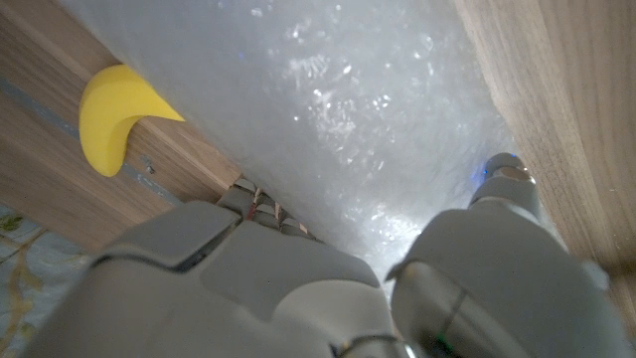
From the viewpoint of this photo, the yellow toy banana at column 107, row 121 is 18.6 cm away.
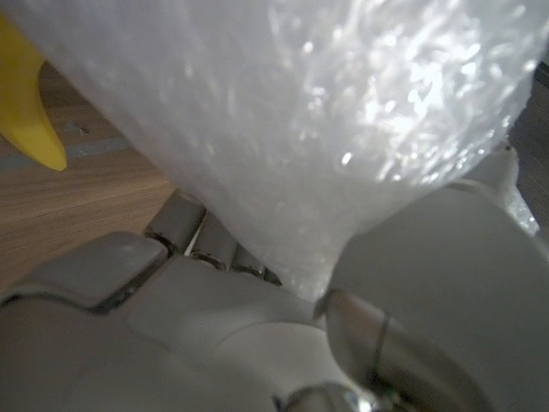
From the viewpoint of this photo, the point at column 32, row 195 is 29.1 cm away.
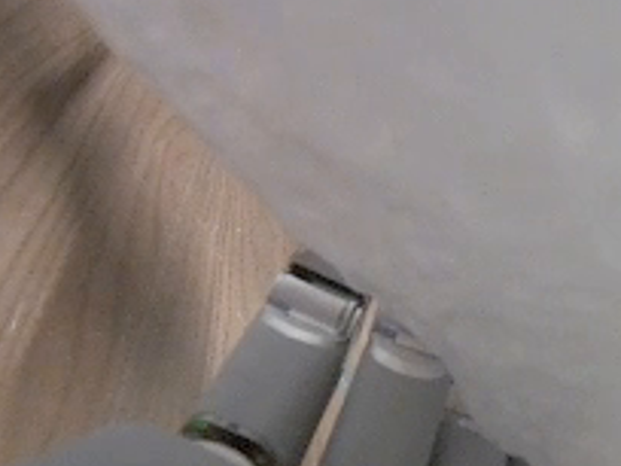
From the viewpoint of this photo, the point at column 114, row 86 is 45.2 cm away.
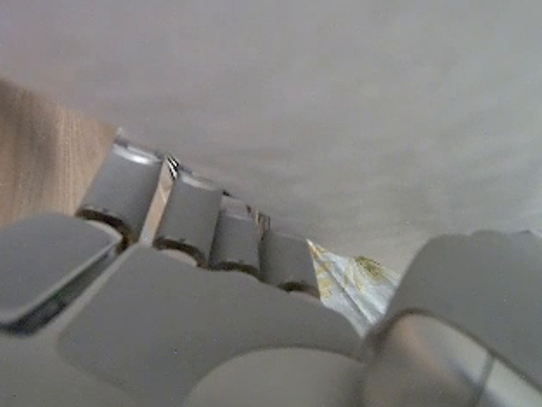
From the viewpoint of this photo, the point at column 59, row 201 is 29.6 cm away.
